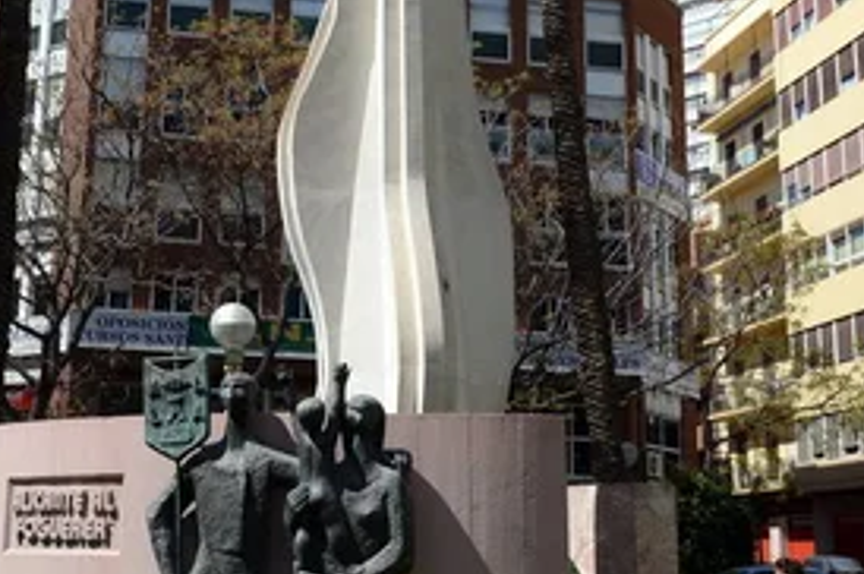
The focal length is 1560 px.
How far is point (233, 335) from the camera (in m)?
8.000
